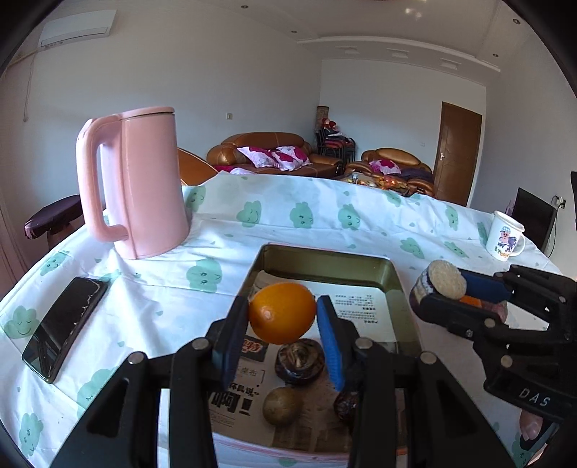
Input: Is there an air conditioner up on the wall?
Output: Yes, at the upper left.
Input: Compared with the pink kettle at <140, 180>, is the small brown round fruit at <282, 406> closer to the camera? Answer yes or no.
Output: Yes
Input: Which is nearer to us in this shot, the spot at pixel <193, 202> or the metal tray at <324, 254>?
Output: The metal tray at <324, 254>
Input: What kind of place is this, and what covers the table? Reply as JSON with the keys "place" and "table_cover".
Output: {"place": "living room", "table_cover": "white cloth with a green pattern"}
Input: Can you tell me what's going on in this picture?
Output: A black gripper holds a round orange fruit over an open container with other fruit in it, on a table that also has a pink jug-like vessel and a phone, while a second robot arm reaches in from the right.
